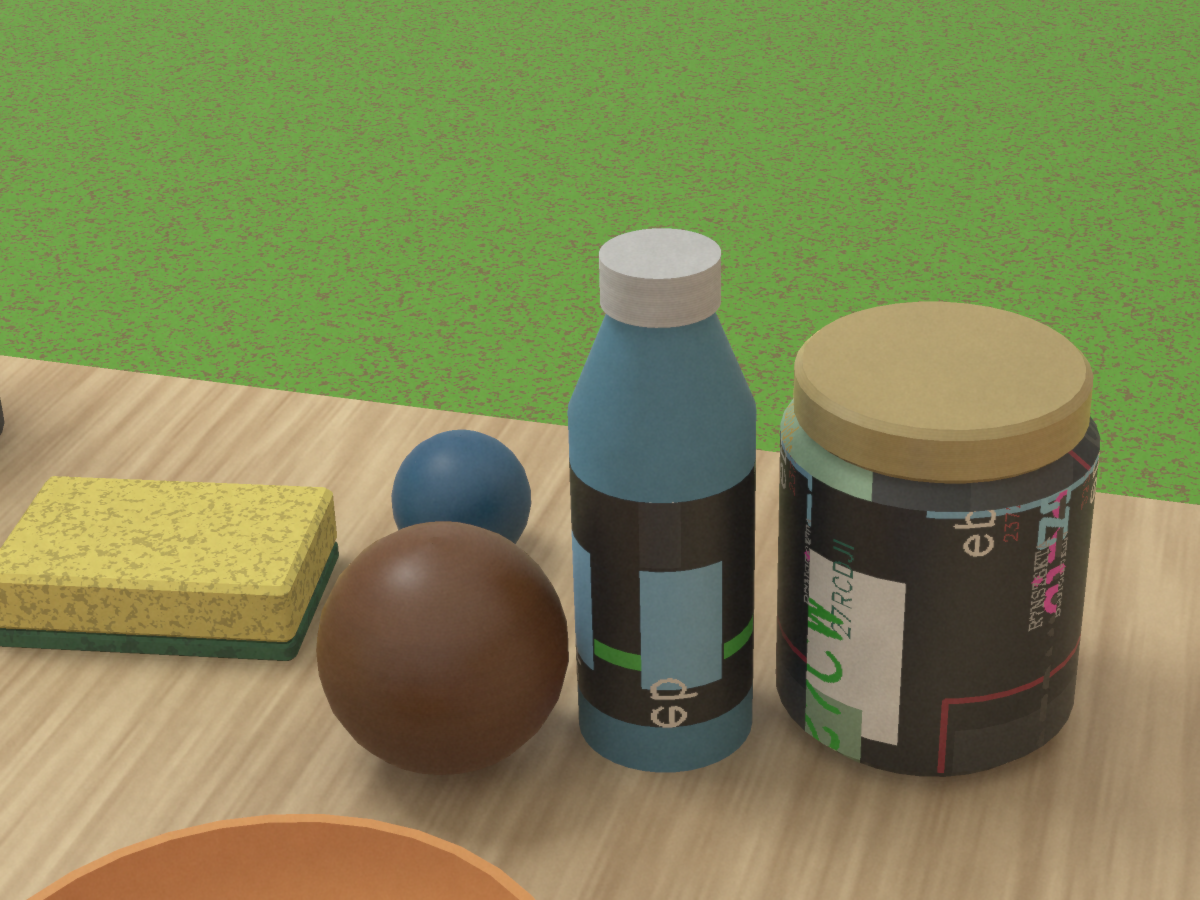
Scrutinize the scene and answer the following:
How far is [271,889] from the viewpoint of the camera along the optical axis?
510 millimetres

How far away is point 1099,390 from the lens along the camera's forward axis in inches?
88.21

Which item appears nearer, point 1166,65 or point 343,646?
point 343,646

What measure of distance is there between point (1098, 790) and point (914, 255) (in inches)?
79.48

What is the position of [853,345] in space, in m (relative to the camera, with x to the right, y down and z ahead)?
(0.066, -0.027, 0.561)

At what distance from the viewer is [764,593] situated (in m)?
0.651

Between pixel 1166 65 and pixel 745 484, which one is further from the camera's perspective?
pixel 1166 65

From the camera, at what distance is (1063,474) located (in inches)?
21.07

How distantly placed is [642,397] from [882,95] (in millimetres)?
2563

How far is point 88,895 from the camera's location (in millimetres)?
495

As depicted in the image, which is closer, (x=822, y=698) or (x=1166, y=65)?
(x=822, y=698)

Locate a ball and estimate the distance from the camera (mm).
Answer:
[442, 648], 539 mm

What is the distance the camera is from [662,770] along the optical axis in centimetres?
57.7

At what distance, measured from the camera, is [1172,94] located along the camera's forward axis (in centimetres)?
299.0

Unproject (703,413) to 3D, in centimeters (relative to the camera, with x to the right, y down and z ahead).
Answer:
(2.5, -0.9, 53.0)

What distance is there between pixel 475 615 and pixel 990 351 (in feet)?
0.487

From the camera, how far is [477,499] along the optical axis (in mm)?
642

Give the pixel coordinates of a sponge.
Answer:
[167, 568]

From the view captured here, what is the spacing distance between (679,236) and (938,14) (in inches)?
113.83
